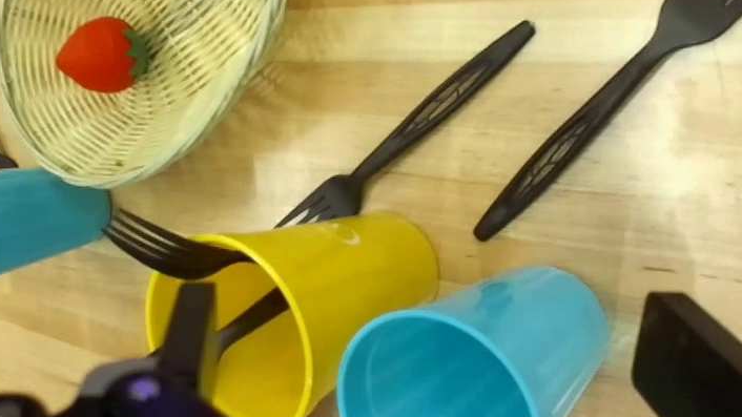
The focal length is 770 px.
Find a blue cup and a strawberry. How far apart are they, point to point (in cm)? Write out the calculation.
Blue cup: at (468, 370), depth ≈ 33.9 cm
Strawberry: at (103, 55), depth ≈ 44.9 cm
Difference across the image ≈ 24.9 cm
Depth difference = 44.9 - 33.9 = 11.0 cm
Straight-line distance = √(difference across the image² + depth difference²) = √(24.9² + 11.0²) = 27.2 cm
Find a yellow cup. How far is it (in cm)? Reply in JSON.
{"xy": [351, 267], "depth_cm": 32.0}
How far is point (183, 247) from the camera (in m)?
0.30
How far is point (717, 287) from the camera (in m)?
0.31
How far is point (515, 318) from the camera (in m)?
0.27
